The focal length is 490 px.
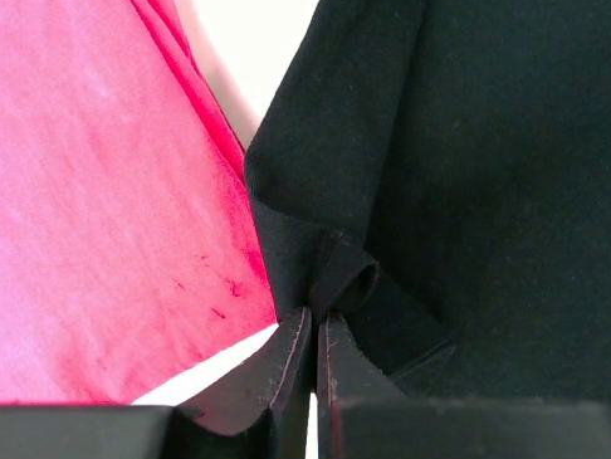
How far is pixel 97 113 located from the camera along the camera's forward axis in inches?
7.68

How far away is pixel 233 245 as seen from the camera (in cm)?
19.6

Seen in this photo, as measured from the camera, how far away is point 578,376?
0.735ft

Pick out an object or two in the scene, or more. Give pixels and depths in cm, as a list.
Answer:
- black t-shirt [542, 143]: 21.1 cm

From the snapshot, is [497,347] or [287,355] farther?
[497,347]

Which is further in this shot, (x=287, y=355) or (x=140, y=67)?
(x=140, y=67)

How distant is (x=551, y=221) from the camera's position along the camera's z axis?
21.7 cm

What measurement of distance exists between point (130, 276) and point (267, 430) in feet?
0.500

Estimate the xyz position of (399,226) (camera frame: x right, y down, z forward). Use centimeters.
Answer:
(4.4, -0.1, 22.9)

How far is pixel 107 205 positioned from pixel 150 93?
0.151 ft

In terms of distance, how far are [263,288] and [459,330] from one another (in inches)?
3.91

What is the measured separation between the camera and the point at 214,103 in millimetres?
206

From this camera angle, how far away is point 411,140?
22.2 centimetres

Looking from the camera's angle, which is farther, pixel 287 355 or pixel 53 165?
pixel 53 165

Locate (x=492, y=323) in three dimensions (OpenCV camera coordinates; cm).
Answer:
(9.0, 4.5, 22.9)

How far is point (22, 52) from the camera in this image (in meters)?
0.197

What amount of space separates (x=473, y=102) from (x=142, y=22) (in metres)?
0.138

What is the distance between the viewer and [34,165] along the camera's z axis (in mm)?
201
